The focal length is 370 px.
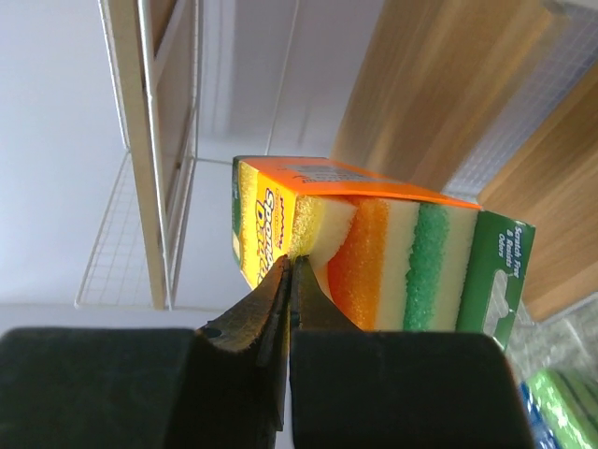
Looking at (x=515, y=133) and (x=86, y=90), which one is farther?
(x=515, y=133)

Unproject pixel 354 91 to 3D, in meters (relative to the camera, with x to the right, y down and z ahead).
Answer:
(0.048, -0.130, 0.364)

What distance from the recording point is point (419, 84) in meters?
0.234

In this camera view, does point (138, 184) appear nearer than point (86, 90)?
Yes

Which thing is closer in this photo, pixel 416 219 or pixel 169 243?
pixel 416 219

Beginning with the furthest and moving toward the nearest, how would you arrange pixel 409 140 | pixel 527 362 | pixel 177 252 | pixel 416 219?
1. pixel 527 362
2. pixel 177 252
3. pixel 409 140
4. pixel 416 219

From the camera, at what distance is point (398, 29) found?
27.2 centimetres

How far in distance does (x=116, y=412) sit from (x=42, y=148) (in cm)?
50.8

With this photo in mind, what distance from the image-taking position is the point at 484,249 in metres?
0.137

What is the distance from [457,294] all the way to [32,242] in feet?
2.159

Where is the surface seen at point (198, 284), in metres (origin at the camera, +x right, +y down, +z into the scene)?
(-0.219, 0.126, 0.744)

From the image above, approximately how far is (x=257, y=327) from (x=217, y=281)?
0.683 meters

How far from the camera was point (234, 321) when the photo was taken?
0.084 metres

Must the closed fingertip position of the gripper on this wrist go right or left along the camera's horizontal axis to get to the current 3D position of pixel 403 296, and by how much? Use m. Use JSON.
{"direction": "right", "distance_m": 0.042}

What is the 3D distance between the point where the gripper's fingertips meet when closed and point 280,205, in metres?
0.026

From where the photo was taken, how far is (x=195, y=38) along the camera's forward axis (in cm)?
33.5

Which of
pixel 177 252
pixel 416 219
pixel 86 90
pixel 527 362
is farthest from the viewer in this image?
pixel 527 362

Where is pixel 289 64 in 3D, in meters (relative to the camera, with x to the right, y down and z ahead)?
(-0.017, -0.161, 0.371)

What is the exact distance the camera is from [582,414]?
31.0 centimetres

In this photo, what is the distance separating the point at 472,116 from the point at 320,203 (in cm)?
10.2

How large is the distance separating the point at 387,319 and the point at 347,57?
0.305m

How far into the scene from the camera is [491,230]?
0.442ft

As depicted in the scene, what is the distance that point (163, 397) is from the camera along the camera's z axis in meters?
0.030

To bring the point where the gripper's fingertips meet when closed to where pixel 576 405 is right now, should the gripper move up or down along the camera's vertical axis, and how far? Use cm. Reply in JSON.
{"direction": "down", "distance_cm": 14.0}

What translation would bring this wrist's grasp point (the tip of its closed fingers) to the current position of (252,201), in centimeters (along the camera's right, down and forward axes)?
(-2.2, -2.9, 3.6)

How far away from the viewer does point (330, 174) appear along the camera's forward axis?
18.0cm

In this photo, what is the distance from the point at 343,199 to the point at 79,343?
10.8cm
